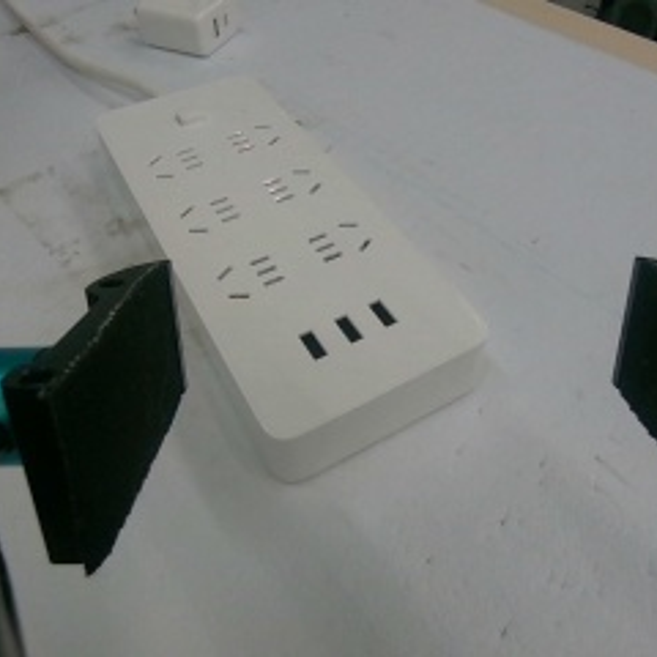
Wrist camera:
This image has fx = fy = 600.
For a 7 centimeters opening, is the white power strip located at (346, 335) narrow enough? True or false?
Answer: False
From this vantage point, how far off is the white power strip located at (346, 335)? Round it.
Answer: Looks like 0.20 meters.
